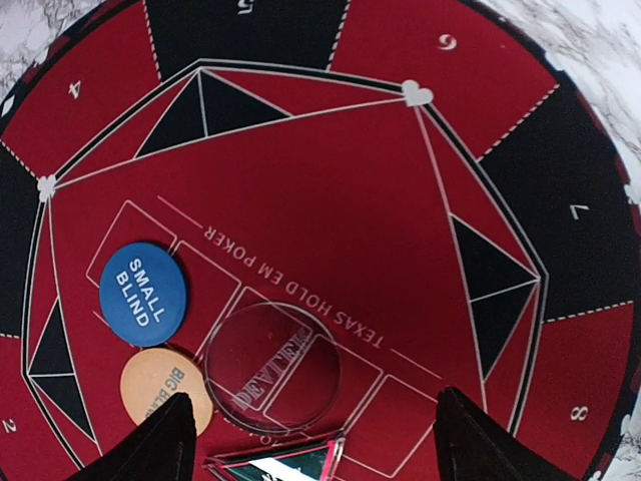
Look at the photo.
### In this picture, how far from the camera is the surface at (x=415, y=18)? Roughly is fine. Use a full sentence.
From where the picture was taken, the surface at (x=415, y=18) is about 0.16 m away.

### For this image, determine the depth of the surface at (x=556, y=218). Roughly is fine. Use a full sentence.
Judging by eye, the surface at (x=556, y=218) is 0.15 m from the camera.

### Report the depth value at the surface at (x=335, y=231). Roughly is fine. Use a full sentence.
In camera coordinates, the surface at (x=335, y=231) has a depth of 0.15 m.

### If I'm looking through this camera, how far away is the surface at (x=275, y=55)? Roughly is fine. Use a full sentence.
In camera coordinates, the surface at (x=275, y=55) has a depth of 0.16 m.

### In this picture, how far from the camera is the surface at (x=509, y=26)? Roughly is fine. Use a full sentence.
Seen from the camera, the surface at (x=509, y=26) lies at a depth of 0.16 m.

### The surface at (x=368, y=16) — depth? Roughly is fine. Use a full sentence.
The surface at (x=368, y=16) sits 0.16 m from the camera.

